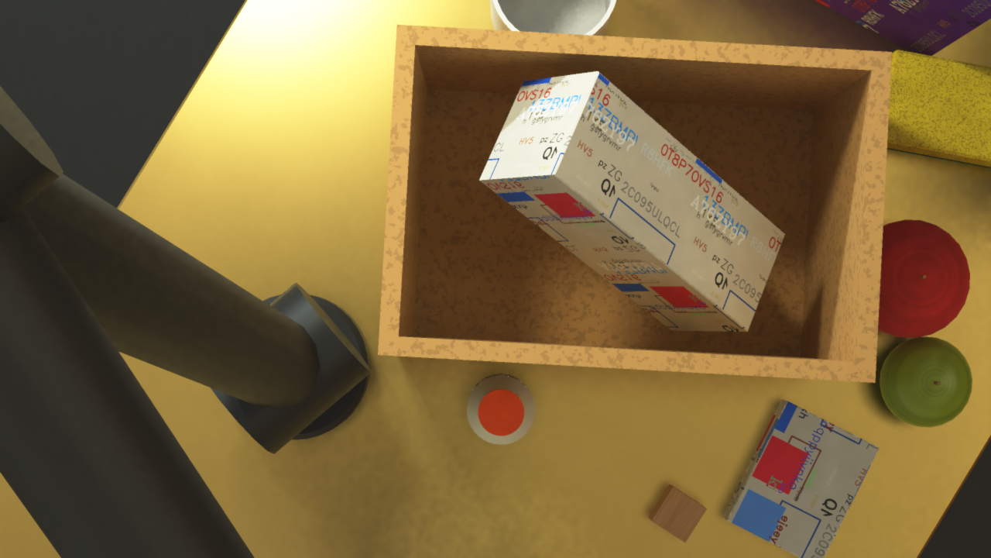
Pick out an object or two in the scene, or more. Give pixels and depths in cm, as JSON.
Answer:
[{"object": "block", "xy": [677, 513], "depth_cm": 137.5}]

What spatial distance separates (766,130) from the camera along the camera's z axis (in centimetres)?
140.8

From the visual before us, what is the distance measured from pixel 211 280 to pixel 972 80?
61.9cm

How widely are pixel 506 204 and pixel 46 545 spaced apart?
408 mm

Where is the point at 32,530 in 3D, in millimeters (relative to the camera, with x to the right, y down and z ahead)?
(-330, 179, 1403)

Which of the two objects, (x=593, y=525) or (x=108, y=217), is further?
(x=593, y=525)

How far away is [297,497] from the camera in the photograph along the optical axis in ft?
4.60

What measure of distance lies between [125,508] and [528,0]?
772mm

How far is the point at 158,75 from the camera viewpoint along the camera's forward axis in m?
2.17

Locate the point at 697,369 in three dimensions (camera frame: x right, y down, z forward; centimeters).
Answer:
(12.2, 5.4, 118.6)

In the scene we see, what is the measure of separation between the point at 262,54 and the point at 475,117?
160 millimetres

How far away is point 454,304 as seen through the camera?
4.607ft

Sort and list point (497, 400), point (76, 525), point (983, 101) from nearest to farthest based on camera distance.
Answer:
point (76, 525), point (497, 400), point (983, 101)

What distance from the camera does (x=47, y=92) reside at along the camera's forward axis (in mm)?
2174

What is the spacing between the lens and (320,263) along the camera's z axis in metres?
1.41

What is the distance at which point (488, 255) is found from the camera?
4.610 feet

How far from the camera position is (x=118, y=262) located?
0.84m

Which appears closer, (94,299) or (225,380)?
(94,299)
